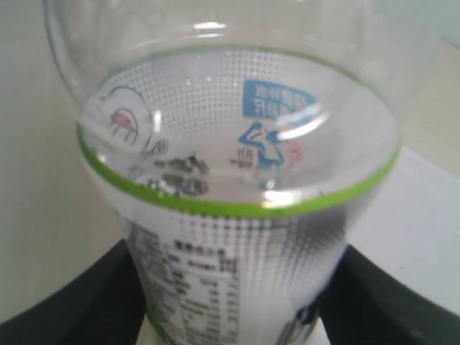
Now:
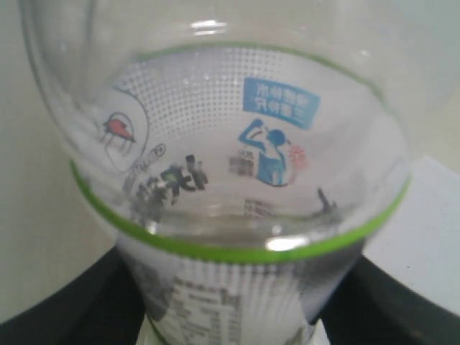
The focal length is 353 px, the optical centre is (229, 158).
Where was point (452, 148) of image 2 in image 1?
[449, 148]
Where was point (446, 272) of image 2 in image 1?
[444, 270]
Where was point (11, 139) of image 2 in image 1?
[13, 141]
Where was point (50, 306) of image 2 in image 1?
on the gripper
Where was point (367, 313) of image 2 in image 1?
on the gripper
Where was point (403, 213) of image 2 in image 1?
[401, 213]
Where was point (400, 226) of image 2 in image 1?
[398, 226]
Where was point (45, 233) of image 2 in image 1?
[47, 233]
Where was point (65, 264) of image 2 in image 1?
[66, 264]
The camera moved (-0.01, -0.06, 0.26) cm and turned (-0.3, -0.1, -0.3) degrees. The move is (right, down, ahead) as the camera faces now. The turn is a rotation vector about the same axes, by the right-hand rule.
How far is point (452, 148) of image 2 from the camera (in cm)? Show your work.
Match in image 1: (449, 148)
Lens distortion: small
With the camera's turn undone = (449, 148) rotated by (0.3, 0.1, 0.3) degrees = (450, 147)
Shift in x = 450 - 452 = -2 px, too small to triangulate
Depth: about 30.6 cm
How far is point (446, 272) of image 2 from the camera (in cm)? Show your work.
Match in image 1: (444, 270)
Lens distortion: small
With the camera's turn undone = (444, 270) rotated by (0.3, 0.1, 0.3) degrees = (444, 269)
Shift in y = 269 - 272 = -3 px, too small to triangulate
Depth: about 21.4 cm
